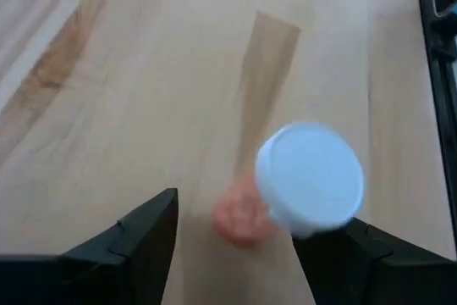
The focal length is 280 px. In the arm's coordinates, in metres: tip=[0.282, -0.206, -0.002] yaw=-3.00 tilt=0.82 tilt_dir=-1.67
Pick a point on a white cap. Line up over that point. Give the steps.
White cap: pixel (311, 207)
Where the gripper would land: (231, 207)
Error right in the picture ≈ -0.001 m
Error up in the picture ≈ -0.014 m
Picture right, in the arm's axes = (cos(yaw), sin(yaw)) = (cos(-3.00), sin(-3.00)) = (-0.990, -0.141)
Picture up, in the arm's axes = (-sin(yaw), cos(yaw)) = (0.141, -0.990)
Move = error right * picture right + error up * picture up = -0.001 * (-0.990, -0.141) + (-0.014) * (0.141, -0.990) = (-0.001, 0.014) m
Goal = tip + move = (0.282, -0.206) + (-0.001, 0.014) = (0.281, -0.192) m
Distance to move = sqrt((-0.001)^2 + 0.014^2) = 0.014 m
Lined up to begin with (within 0.02 m)? 0.014 < 0.02, so yes
